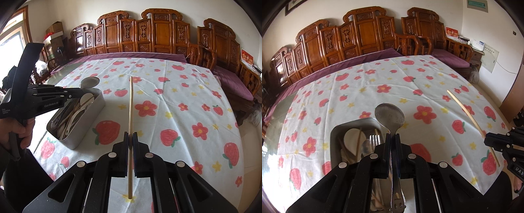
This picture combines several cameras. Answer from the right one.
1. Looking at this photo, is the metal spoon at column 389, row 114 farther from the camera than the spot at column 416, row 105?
No
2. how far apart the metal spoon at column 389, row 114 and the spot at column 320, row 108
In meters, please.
Around 0.345 meters
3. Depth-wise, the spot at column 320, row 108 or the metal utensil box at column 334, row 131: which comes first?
The metal utensil box at column 334, row 131
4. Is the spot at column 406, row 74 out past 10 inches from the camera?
Yes
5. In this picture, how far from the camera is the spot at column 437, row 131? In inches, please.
Around 10.0 inches
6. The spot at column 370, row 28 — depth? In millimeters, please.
Around 863 millimeters
